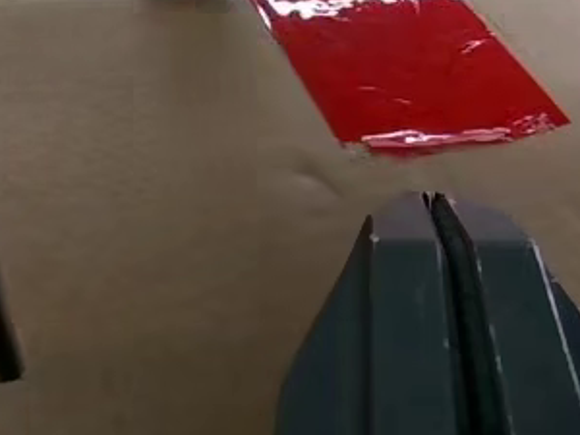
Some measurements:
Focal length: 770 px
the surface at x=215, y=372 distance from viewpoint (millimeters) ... 91
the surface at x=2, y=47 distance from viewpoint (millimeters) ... 116
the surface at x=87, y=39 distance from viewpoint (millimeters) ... 120
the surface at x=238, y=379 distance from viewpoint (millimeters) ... 91
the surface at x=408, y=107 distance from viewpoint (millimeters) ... 129
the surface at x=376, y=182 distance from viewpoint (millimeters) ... 115
